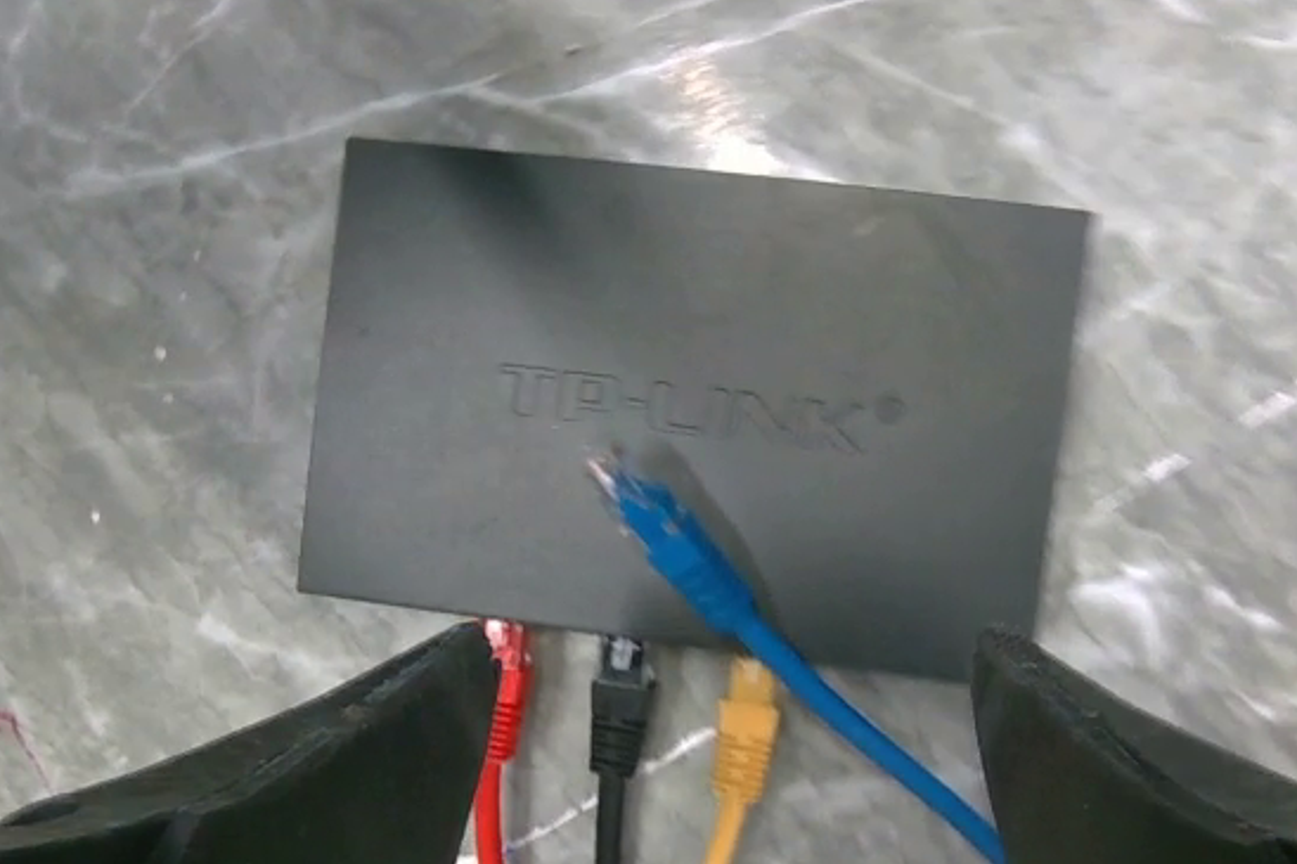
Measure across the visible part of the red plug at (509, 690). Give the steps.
Real span ≈ 3.1 cm
Edges: (508, 623), (511, 758)
Span in the image = √((511 − 508)² + (758 − 623)²) = 135 px
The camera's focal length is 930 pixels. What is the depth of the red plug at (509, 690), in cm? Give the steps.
Distance = focal length × real span ÷ span in the image = 930 × 3.1 ÷ 135 = 21.4 cm
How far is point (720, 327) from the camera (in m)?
0.193
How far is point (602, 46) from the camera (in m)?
0.218
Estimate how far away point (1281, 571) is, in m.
0.211
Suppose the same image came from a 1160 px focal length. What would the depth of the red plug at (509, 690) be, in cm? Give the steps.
Distance = focal length × real span ÷ span in the image = 1160 × 3.1 ÷ 135 = 26.6 cm
